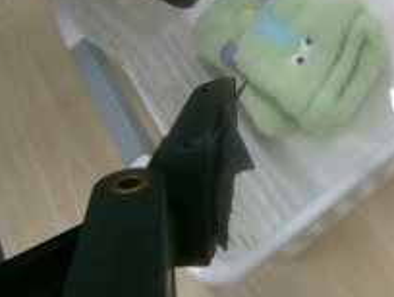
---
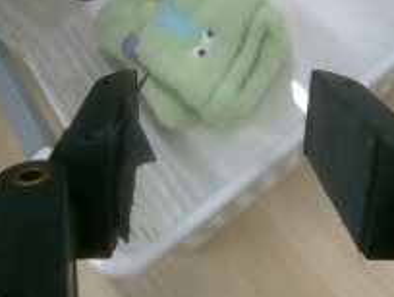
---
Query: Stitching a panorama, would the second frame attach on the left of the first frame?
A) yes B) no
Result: B
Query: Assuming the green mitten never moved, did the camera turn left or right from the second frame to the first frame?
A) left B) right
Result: A
